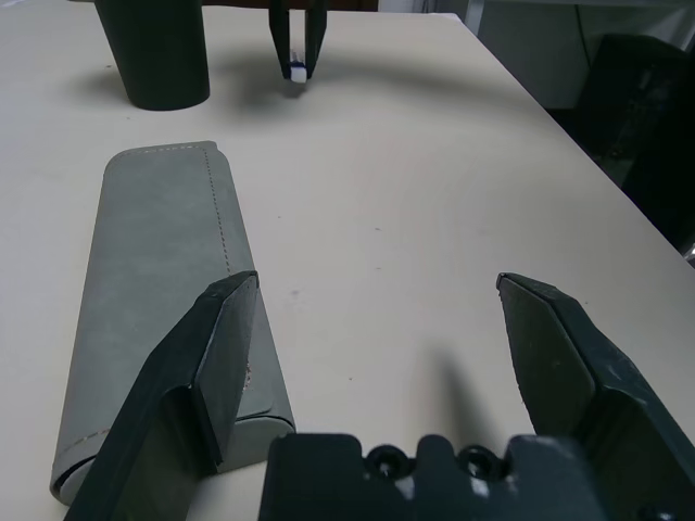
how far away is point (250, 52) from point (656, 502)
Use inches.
17.9 inches.
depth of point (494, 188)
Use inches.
9.4 inches.
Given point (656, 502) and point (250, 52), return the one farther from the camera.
Point (250, 52).
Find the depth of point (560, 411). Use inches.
3.3 inches.
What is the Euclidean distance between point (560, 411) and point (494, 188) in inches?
6.9 inches.
